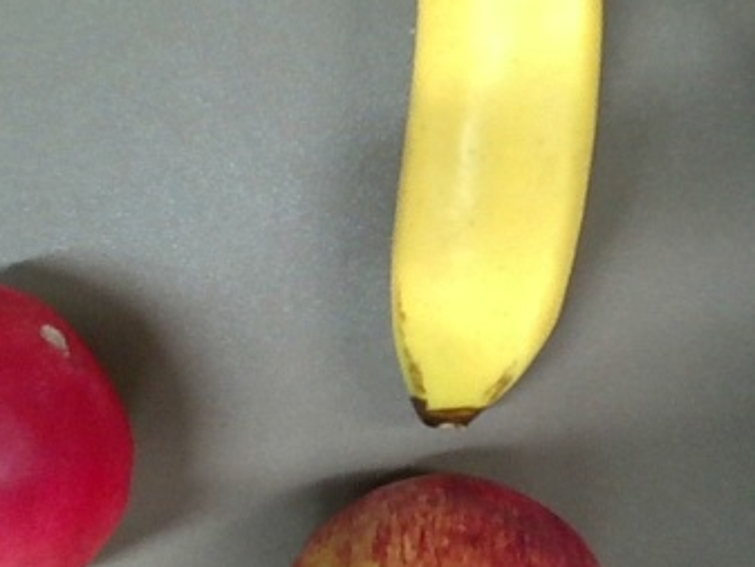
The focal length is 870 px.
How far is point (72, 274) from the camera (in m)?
0.206
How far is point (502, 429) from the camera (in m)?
0.201
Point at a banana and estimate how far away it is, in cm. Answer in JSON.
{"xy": [498, 142], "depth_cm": 15.6}
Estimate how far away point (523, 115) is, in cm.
15.5
